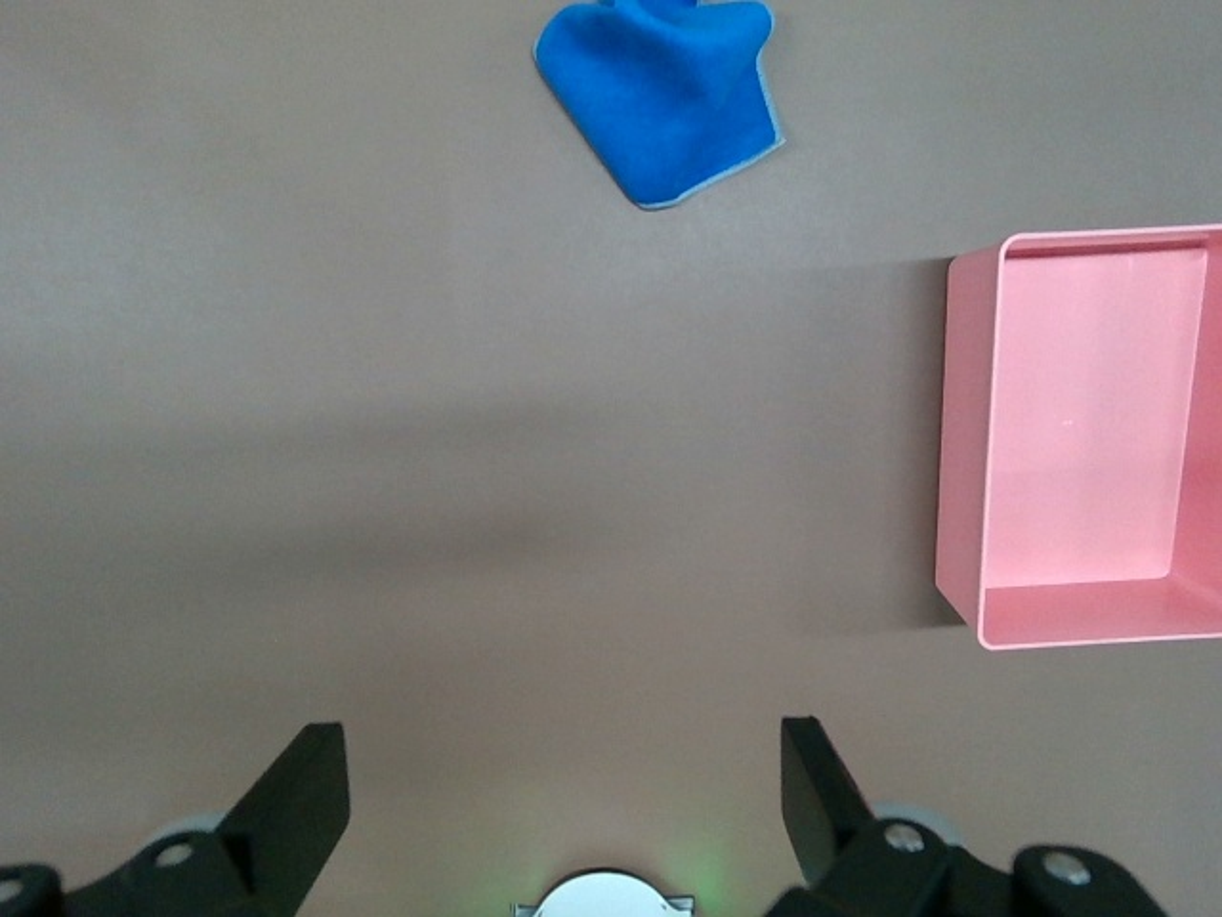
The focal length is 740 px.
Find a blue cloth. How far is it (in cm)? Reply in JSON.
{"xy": [655, 77], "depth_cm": 55.3}
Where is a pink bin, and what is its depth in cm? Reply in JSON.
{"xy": [1079, 501], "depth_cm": 66.9}
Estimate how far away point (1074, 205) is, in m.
0.614
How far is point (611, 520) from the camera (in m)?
0.668
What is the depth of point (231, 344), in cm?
63.1
